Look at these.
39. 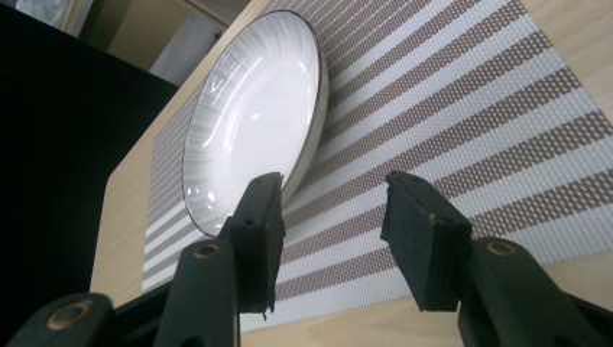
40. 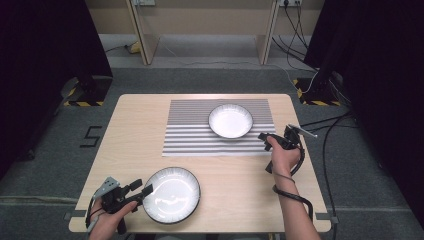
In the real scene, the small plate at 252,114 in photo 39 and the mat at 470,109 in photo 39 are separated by 191 mm, point to point.
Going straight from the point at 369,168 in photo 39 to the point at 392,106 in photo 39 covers 40 mm.
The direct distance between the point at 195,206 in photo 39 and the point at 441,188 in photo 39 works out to 207 mm.
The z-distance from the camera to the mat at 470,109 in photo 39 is 155 mm.
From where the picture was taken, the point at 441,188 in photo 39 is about 156 mm away.
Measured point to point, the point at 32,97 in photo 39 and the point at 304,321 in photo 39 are 1480 mm apart.
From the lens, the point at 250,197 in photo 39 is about 89 mm away.
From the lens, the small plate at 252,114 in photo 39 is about 292 mm away.
